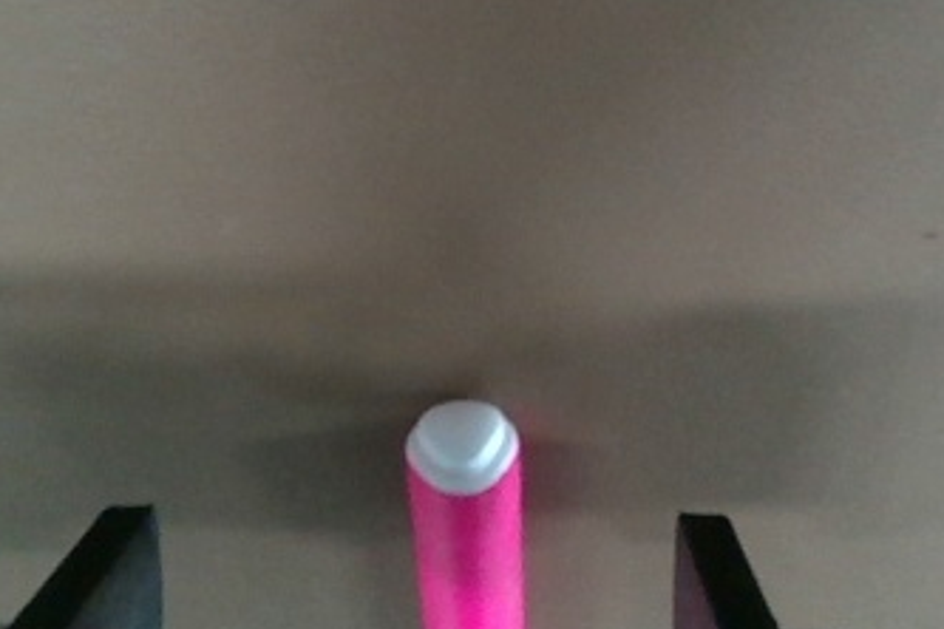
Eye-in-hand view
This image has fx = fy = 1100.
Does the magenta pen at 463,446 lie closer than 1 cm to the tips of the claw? No.
